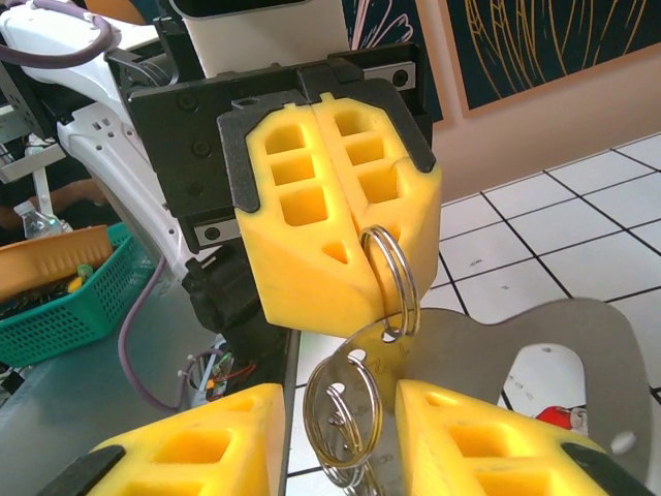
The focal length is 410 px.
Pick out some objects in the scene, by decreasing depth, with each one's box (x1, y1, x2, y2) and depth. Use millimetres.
1. clear plastic bottle: [14, 200, 63, 240]; 848 mm
2. green plastic basket: [0, 223, 154, 367]; 656 mm
3. framed dark wall art: [440, 0, 661, 110]; 623 mm
4. orange plastic tray: [0, 226, 113, 302]; 607 mm

